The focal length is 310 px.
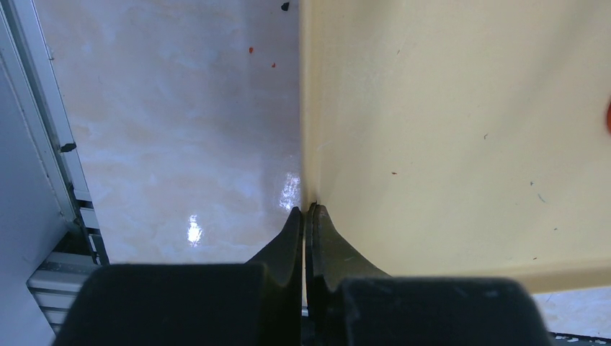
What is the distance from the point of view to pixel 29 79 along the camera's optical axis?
18.8cm

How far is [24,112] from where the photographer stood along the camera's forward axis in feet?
0.670

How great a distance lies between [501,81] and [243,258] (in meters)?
0.193

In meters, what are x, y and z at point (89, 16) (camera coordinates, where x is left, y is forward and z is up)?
(0.091, 0.127, 0.065)

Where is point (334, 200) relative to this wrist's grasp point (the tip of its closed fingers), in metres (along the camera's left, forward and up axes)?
(-0.012, 0.010, 0.006)

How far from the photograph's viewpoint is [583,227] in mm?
194

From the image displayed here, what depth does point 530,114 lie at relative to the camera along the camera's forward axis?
0.476 feet

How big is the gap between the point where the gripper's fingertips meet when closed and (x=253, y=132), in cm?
5.2

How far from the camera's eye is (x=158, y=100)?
0.494 ft

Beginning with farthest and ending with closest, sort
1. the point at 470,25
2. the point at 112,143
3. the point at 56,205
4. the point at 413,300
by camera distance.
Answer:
the point at 56,205 > the point at 112,143 > the point at 470,25 > the point at 413,300

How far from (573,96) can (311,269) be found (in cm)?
14.7

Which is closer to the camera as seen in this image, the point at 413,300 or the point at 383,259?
the point at 413,300

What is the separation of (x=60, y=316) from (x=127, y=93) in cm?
25.1

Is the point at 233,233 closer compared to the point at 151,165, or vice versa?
the point at 151,165

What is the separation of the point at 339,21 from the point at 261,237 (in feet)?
0.488

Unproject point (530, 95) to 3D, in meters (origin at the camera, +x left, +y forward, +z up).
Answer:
(-0.100, 0.140, 0.035)

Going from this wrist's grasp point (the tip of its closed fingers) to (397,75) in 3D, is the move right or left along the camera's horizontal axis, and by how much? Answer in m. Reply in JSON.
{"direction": "right", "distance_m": 0.035}

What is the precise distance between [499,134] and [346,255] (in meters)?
0.108

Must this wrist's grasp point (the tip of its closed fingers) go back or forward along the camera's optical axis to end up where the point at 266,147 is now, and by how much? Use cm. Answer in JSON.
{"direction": "forward", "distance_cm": 1.9}

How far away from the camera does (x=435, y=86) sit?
131 millimetres

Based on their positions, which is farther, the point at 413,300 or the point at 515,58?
the point at 515,58

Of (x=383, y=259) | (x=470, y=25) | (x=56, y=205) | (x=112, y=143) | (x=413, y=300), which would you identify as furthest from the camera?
(x=56, y=205)

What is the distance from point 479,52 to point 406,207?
0.266ft

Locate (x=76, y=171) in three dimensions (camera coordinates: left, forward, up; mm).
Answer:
(150, 197, 1)

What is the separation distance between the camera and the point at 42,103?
0.199 meters

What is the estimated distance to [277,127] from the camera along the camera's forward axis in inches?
6.32

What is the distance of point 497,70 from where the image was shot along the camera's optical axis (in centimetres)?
13.1
